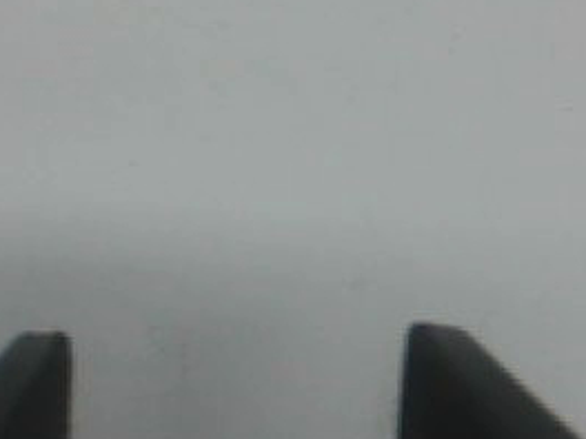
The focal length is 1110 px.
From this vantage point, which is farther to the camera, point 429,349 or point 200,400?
point 200,400

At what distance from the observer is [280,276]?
0.811ft

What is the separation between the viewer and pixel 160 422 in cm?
24.4

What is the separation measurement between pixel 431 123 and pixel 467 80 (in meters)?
0.01

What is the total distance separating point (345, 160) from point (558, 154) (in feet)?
0.17

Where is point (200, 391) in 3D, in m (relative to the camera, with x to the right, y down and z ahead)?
(-0.020, 0.037, 0.246)

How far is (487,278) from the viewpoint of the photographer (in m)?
0.26

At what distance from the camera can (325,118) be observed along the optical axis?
0.24 meters

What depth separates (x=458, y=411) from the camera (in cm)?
10.0

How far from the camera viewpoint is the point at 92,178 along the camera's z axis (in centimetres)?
22.9

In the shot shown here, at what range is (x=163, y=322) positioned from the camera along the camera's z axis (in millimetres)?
240

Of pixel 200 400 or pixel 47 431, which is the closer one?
pixel 47 431

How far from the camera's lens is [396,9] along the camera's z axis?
0.801 ft

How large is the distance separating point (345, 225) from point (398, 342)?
1.22 inches

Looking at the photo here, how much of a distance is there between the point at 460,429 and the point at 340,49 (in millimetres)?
152

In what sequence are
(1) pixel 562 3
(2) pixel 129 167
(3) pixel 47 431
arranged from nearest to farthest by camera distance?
1. (3) pixel 47 431
2. (2) pixel 129 167
3. (1) pixel 562 3

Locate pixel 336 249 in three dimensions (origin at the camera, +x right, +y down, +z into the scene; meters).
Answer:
(0.010, 0.007, 0.250)

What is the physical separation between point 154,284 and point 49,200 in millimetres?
29

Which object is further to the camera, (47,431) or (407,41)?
(407,41)

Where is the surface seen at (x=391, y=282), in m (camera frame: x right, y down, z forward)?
(0.022, 0.014, 0.256)

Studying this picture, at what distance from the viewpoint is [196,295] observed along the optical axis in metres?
0.24

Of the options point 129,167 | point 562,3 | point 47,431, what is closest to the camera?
point 47,431
